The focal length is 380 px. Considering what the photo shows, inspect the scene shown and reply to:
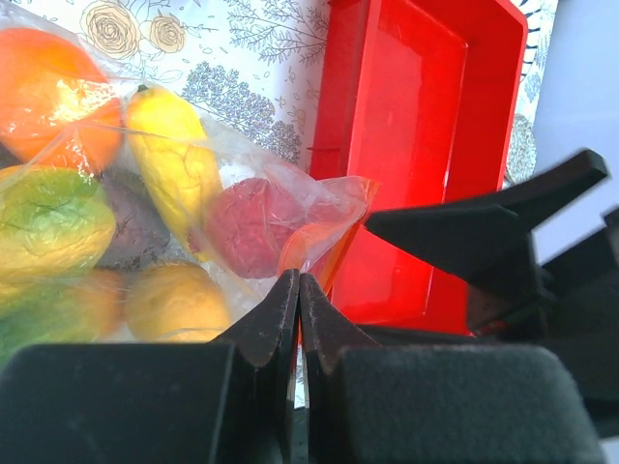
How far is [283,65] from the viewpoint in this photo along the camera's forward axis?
1.185 ft

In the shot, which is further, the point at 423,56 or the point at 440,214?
the point at 423,56

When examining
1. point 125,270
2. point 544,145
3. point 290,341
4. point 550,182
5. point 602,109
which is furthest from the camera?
point 544,145

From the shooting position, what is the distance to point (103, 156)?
0.709 feet

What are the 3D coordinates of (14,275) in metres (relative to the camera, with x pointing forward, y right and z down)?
(0.184, -0.141, 0.020)

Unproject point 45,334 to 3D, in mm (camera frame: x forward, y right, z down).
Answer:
(219, -150, 58)

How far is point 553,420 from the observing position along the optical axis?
0.095 feet

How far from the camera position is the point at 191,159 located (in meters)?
0.24

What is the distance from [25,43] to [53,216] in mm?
93

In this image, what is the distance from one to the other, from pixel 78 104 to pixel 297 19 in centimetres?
23.8

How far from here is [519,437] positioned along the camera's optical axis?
0.093 ft

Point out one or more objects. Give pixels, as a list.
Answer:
- zipper (340, 259)

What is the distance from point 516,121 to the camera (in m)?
0.66

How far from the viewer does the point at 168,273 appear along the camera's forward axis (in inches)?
10.21

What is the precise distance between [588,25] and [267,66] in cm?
71.7

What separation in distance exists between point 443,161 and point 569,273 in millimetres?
380

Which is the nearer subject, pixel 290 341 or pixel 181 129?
pixel 290 341

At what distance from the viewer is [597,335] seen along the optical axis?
128mm
